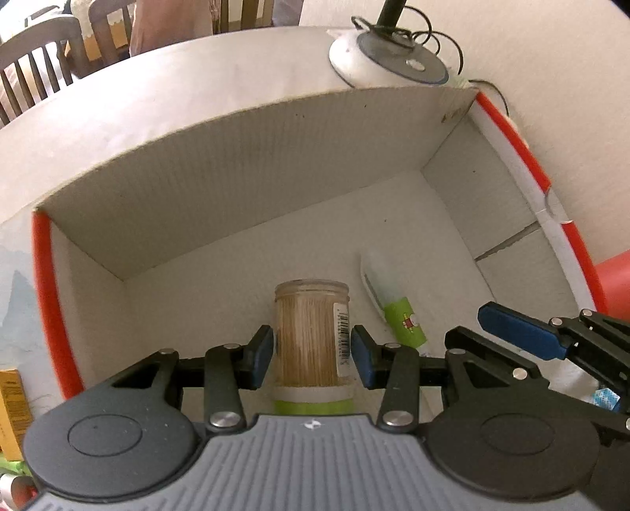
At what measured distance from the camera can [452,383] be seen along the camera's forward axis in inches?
2.94

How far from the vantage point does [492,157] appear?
17.7 cm

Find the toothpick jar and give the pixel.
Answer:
(311,338)

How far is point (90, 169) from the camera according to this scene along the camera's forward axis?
3.53 inches

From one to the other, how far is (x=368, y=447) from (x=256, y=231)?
6.82 inches

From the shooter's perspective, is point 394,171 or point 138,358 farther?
point 394,171

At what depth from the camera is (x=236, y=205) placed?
0.172 m

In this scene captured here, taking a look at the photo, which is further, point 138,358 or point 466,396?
point 138,358

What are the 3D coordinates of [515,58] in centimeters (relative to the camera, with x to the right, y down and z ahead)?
(32.4, -32.4, 29.9)

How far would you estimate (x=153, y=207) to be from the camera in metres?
0.132

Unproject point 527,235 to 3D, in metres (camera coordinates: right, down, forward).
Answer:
(0.157, -0.019, 0.173)

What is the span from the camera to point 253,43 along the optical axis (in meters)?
0.295

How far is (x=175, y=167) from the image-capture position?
11.8 centimetres

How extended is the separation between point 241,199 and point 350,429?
0.468ft

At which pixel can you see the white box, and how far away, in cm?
(244, 220), 19.4 cm

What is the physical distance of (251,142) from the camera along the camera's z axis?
130 millimetres

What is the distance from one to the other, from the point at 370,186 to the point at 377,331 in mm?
118

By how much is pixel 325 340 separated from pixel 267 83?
26.9 centimetres

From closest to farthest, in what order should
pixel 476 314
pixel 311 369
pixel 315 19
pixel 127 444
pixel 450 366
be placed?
pixel 127 444 < pixel 450 366 < pixel 311 369 < pixel 476 314 < pixel 315 19
